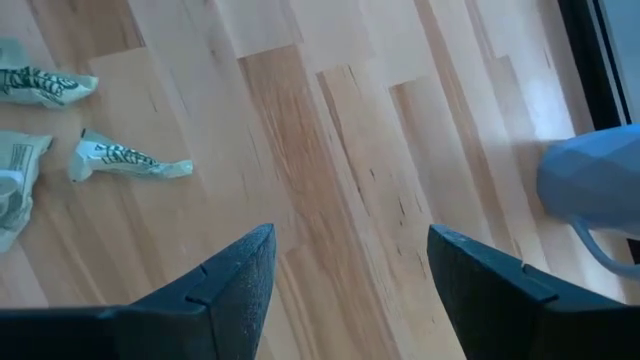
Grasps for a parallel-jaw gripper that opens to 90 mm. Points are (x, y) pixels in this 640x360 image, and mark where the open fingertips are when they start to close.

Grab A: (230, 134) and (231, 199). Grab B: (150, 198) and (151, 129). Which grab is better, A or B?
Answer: B

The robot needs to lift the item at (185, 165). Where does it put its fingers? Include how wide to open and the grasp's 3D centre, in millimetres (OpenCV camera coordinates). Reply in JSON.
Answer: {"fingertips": [[134, 118], [138, 196]], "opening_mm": 41, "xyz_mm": [-98, -12, 170]}

